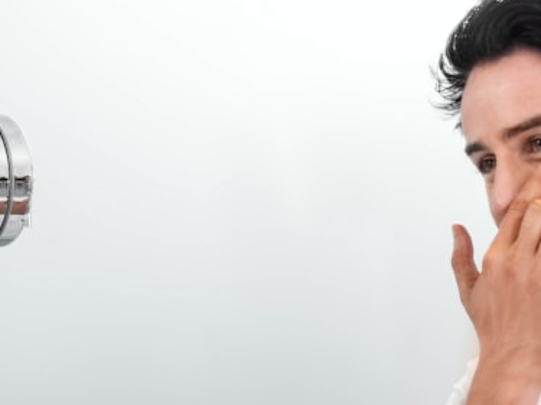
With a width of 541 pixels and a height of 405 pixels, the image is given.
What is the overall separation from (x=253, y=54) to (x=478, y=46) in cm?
31

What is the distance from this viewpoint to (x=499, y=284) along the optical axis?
1075mm

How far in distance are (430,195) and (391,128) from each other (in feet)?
0.30

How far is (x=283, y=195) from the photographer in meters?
1.43

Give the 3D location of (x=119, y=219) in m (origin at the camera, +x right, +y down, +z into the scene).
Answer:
(-0.18, 0.02, 1.40)

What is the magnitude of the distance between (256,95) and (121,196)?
0.65 feet

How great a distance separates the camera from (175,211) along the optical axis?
4.61 feet

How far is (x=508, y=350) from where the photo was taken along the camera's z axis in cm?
105

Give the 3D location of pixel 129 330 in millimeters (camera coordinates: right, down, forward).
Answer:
(-168, 153, 1396)

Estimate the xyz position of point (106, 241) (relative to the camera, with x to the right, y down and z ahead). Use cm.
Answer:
(-19, 5, 139)

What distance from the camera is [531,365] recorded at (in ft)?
3.44

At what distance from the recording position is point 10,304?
1.39 m

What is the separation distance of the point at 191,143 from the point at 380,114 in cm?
23

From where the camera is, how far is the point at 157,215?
1402 millimetres

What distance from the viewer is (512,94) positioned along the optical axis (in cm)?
117

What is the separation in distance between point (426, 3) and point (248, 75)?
0.75 ft

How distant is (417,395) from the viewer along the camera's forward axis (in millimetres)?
1429

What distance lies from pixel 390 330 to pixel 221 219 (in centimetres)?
24
